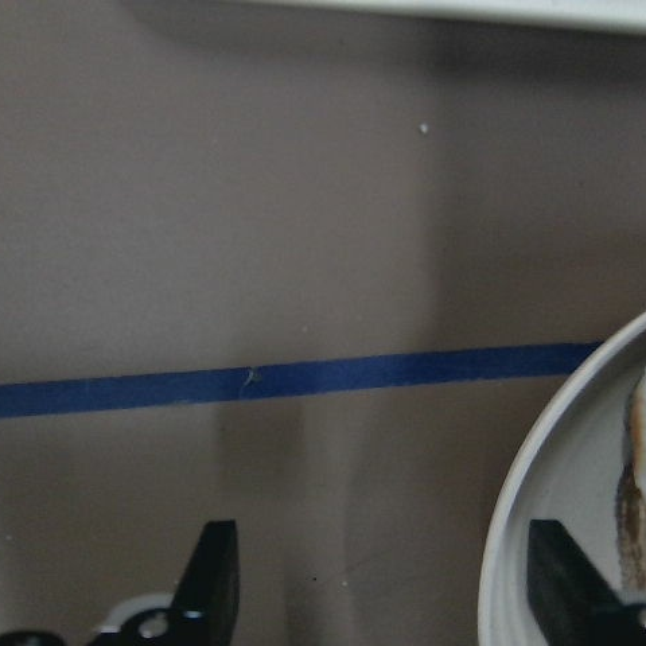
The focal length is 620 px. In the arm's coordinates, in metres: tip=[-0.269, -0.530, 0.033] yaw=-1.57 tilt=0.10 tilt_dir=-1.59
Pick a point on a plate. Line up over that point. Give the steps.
Plate: at (567, 464)
Going straight down, the gripper lands at: (361, 500)
Offset right in the image ~ 0.061 m
Offset up in the image ~ 0.011 m
Image right, in the arm's axes = (cos(yaw), sin(yaw)) = (cos(-1.57), sin(-1.57)) = (0.001, -1.000)
Image up, in the arm's axes = (-sin(yaw), cos(yaw)) = (1.000, 0.001)
Move = offset right * image right + offset up * image up = 0.061 * (0.001, -1.000) + 0.011 * (1.000, 0.001) = (0.011, -0.061) m
Goal = tip + move = (-0.269, -0.530) + (0.011, -0.061) = (-0.258, -0.591) m
Length of the move = sqrt(0.011**2 + (-0.061)**2) = 0.062 m
Lined up already (within 0.02 m)? 0.062 >= 0.02, so no
